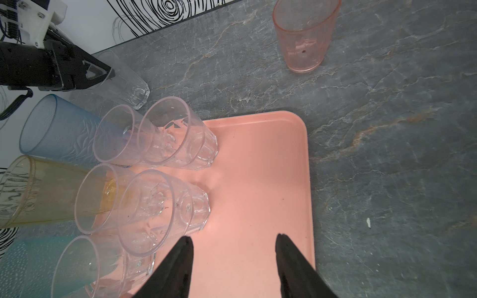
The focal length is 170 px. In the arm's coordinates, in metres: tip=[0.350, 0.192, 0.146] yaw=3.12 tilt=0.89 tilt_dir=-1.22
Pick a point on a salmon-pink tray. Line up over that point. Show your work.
Salmon-pink tray: pixel (258, 167)
Where the gripper would land: (274, 225)
Gap right in the picture ≈ -0.017 m
Gap up in the picture ≈ 0.071 m
Picture right, in the arm's axes = (cos(yaw), sin(yaw)) = (cos(3.12), sin(3.12)) = (-1.000, 0.022)
Picture up, in the arm's axes = (-sin(yaw), cos(yaw)) = (-0.022, -1.000)
Move = gap right × picture right + gap up × picture up = -0.017 × (-1.000, 0.022) + 0.071 × (-0.022, -1.000) = (0.015, -0.071) m
Goal = tip + move = (0.350, 0.192) + (0.015, -0.071) = (0.365, 0.121) m
Distance to move = √(0.015² + (-0.071)²) = 0.073 m
Lined up to begin with (within 0.02 m)? 0.073 ≥ 0.02, so no
